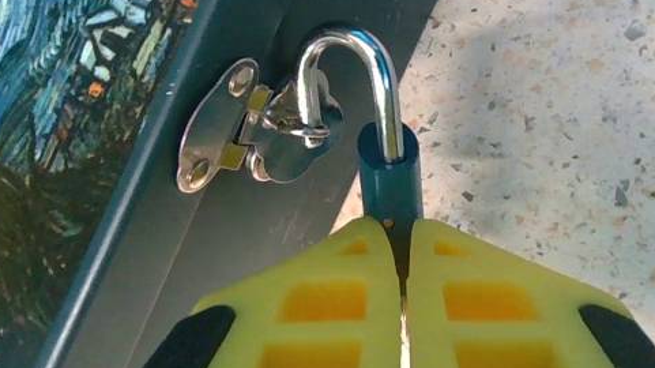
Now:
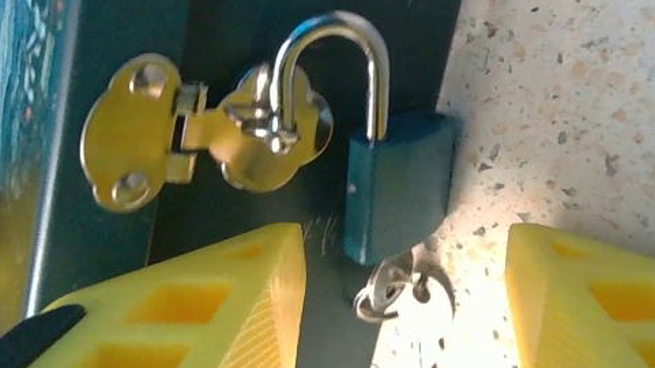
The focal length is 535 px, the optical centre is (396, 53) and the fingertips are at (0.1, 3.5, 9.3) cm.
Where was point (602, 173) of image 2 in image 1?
[522, 130]
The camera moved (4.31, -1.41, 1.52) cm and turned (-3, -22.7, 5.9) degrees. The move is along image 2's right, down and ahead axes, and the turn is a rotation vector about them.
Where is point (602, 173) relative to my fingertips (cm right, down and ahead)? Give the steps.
In image 1: (522, 130)
Lens distortion: small
With the camera's turn undone = (522, 130) rotated by (3, 22.7, -5.9) degrees = (790, 86)
Shift in x = 790 - 602 = 188 px
Pixels from centre = 790 - 396 = 394 px
Depth = (focal length * move right - pixels from centre * move ahead) / shift = (535 * 4.31 - 394 * 1.52) / 188 = (2305.85 - 598.88) / 188 = 1706.97 / 188 = 9.1 cm
Right of the camera = (x - centre x) * depth / focal length = (602 - 396) * 9.1 / 535 = 3.5 cm
Down from the camera = (y - centre y) * depth / focal length = (173 - 53) * 9.1 / 535 = 2.0 cm
Offset = (right, down, depth) - fingertips = (3.5, 2.0, 9.1) - (0.1, 3.5, 9.3) = (3.4, -1.5, -0.2) cm
Is that point where the fingertips would close? maybe
